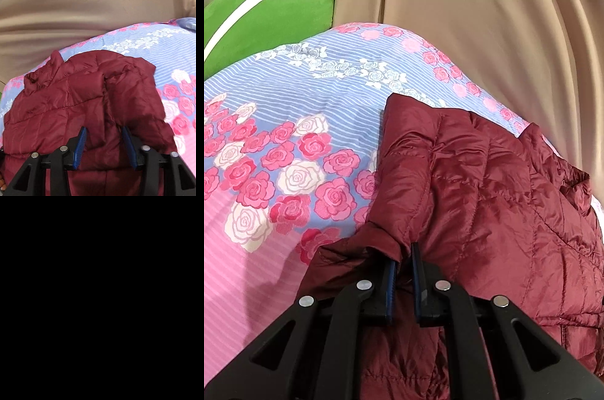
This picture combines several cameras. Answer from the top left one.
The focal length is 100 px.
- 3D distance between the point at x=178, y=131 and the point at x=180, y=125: 0.8 centimeters
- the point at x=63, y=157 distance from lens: 6.2 centimeters
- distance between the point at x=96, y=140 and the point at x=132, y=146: 4.9 centimeters
